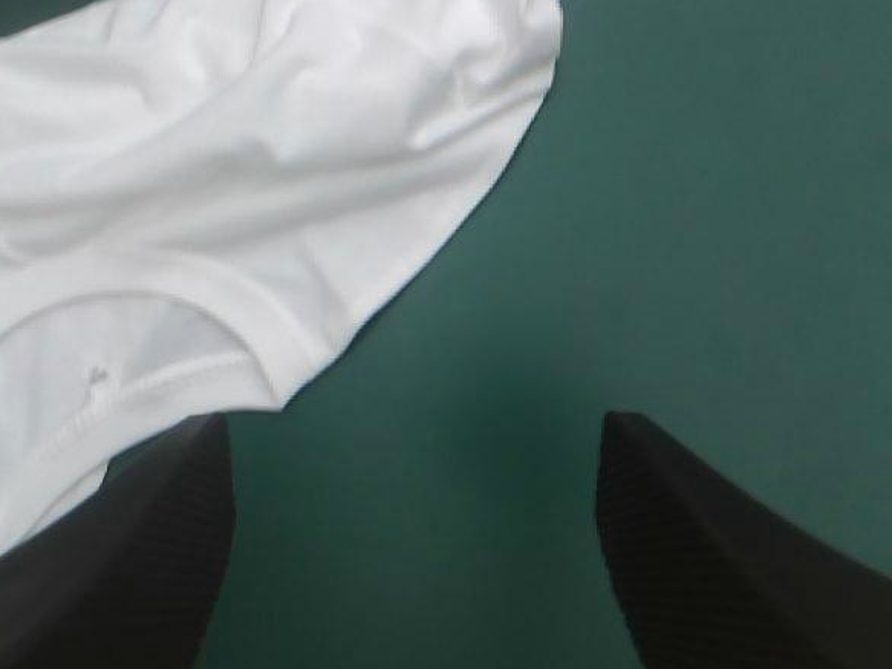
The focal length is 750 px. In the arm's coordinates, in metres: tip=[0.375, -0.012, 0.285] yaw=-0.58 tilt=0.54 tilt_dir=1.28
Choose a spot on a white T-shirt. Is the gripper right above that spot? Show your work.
White T-shirt: pixel (176, 186)
Where the gripper would land: (484, 419)
Gap right in the picture ≈ -0.138 m
Gap up in the picture ≈ 0.102 m
Picture right, in the arm's axes = (cos(yaw), sin(yaw)) = (cos(-0.58), sin(-0.58)) = (0.836, -0.548)
Picture up, in the arm's axes = (-sin(yaw), cos(yaw)) = (0.548, 0.836)
Move = gap right × picture right + gap up × picture up = -0.138 × (0.836, -0.548) + 0.102 × (0.548, 0.836) = (-0.059, 0.161) m
New position = tip + move = (0.375, -0.012) + (-0.059, 0.161) = (0.316, 0.149) m
Length of the move = √((-0.059)² + 0.161²) = 0.171 m
Lined up (within 0.02 m)? 0.171 ≥ 0.02, so no
